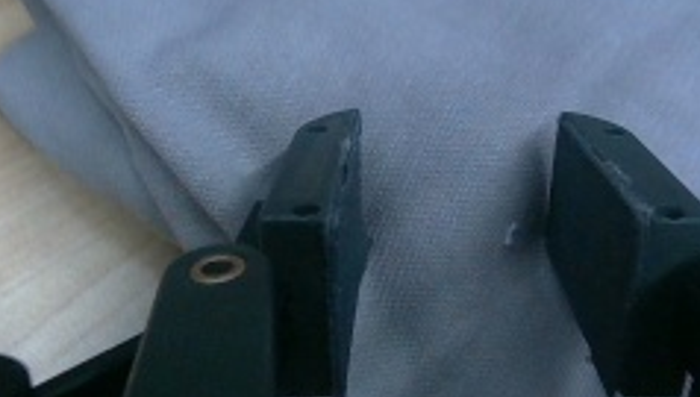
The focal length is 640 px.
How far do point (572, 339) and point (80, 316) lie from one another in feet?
0.30

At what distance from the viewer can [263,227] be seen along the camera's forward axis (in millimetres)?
75

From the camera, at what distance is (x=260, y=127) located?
0.11m

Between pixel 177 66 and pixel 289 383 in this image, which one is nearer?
pixel 289 383

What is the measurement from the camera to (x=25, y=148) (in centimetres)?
14.4

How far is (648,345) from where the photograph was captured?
73 millimetres

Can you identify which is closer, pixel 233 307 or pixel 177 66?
pixel 233 307

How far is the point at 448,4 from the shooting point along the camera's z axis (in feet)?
0.47

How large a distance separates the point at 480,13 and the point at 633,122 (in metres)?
0.04

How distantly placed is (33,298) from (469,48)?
0.10m

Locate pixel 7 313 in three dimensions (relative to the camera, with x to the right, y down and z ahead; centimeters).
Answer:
(-6.5, 2.1, 12.8)

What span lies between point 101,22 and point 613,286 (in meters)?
0.10

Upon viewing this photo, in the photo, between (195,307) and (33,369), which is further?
(33,369)

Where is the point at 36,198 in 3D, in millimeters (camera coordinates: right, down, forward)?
(-66, 0, 140)

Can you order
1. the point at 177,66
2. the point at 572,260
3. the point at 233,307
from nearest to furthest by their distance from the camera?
1. the point at 233,307
2. the point at 572,260
3. the point at 177,66

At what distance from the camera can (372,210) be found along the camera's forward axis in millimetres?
104

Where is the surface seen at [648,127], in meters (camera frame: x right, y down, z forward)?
(0.059, -0.014, 0.120)

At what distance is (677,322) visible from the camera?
2.82 inches

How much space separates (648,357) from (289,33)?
0.09 metres

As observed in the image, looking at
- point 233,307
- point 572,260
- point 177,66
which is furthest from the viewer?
point 177,66

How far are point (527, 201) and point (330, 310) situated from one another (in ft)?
0.14

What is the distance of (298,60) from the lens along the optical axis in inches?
4.70

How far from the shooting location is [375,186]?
0.10m
